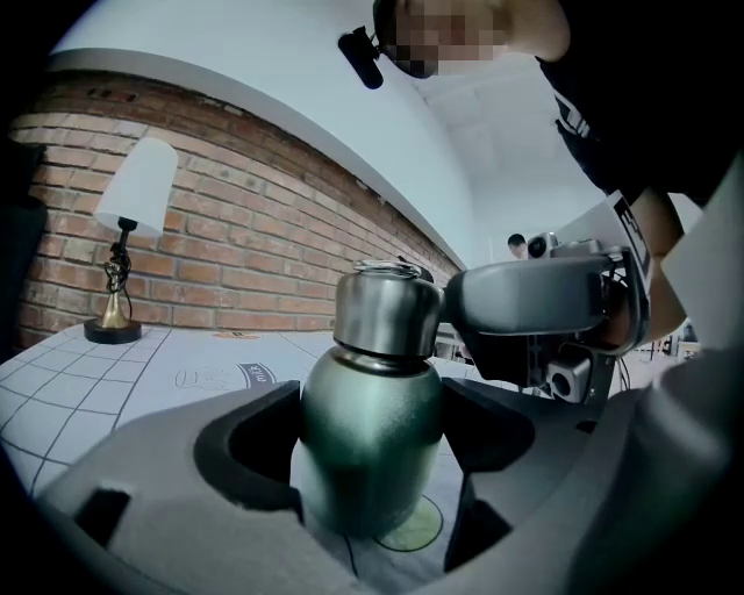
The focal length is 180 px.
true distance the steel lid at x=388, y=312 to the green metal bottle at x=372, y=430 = 2.0 in
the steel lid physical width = 2.0 in
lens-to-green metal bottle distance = 2.5 in
